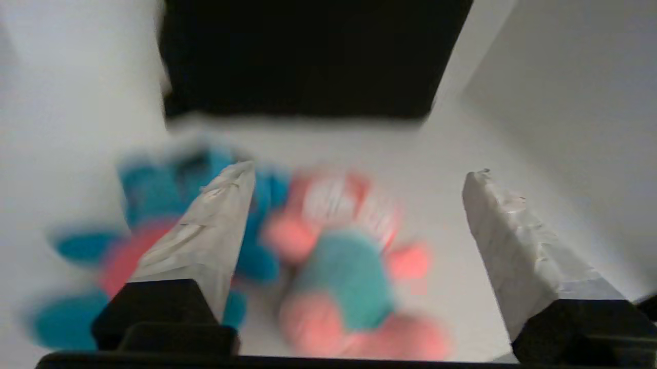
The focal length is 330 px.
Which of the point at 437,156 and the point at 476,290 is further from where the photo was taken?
the point at 437,156

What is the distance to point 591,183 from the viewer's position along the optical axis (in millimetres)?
552

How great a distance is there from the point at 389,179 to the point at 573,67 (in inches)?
15.56

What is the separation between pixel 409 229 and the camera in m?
0.403

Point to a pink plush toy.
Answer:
[349, 267]

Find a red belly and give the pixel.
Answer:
[131, 253]

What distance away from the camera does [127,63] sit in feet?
1.282

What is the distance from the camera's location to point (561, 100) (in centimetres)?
58.7

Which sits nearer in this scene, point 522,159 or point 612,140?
point 612,140

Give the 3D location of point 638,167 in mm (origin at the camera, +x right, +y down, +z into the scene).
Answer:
(461, -32, 491)

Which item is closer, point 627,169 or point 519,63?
point 627,169

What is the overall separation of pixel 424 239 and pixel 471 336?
118 mm

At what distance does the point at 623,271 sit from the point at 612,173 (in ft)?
0.520

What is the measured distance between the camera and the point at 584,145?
557 millimetres

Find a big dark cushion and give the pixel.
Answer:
(312, 56)

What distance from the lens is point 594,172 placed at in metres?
0.547

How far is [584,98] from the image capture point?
55.2 cm

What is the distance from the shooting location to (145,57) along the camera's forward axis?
38.9 centimetres

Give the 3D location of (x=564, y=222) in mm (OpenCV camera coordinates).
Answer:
(365, 51, 512)

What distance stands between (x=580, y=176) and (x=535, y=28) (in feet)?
0.933
